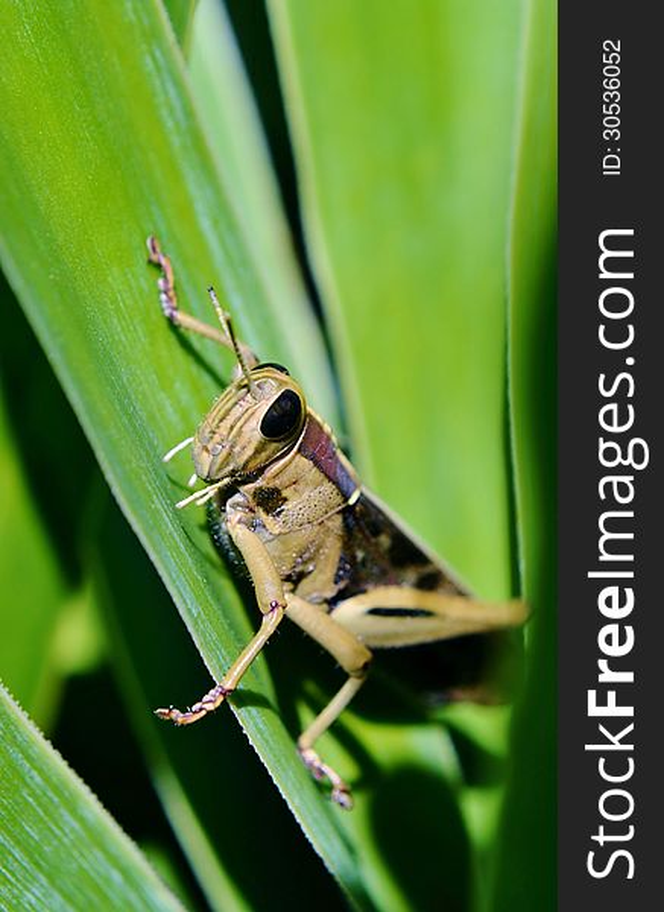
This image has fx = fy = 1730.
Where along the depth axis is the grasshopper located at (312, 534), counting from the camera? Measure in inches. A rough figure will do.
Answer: approx. 5 in
